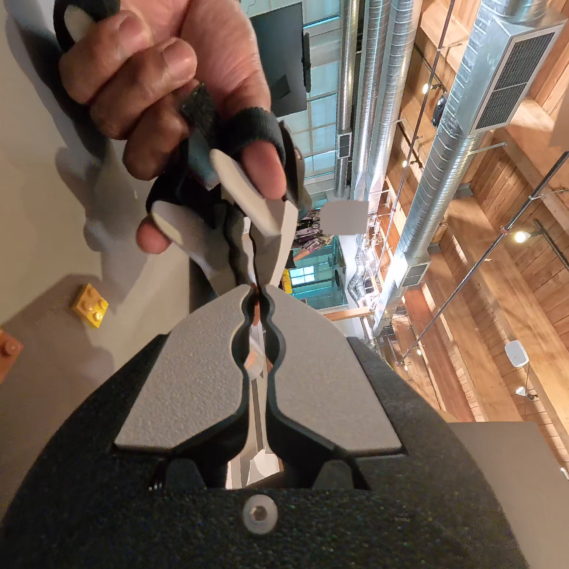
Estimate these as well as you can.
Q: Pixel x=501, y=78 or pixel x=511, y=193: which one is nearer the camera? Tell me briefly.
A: pixel x=501, y=78
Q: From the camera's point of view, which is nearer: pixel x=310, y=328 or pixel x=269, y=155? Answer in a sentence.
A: That would be pixel x=310, y=328.
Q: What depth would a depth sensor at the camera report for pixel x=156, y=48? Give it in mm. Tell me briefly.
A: 145mm from the camera.
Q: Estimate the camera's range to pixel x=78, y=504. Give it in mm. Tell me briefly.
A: Close to 47mm.
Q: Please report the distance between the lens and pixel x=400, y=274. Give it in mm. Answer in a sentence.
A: That's 4846mm.
